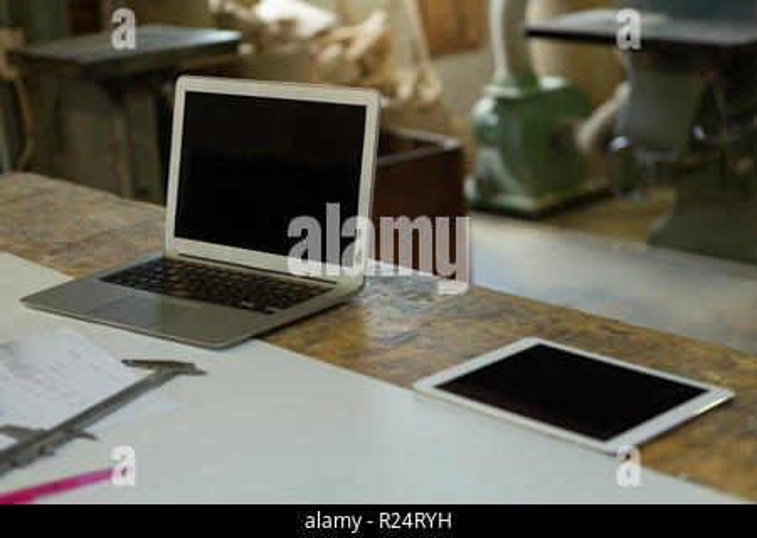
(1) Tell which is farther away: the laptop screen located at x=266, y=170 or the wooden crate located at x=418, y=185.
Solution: the wooden crate
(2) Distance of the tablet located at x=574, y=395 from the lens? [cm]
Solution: approximately 176 centimeters
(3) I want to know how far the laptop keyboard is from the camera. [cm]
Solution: approximately 208 centimeters
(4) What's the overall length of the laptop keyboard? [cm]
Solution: approximately 25 centimeters
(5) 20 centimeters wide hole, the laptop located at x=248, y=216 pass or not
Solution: no
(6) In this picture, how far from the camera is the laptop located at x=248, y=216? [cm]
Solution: approximately 211 centimeters
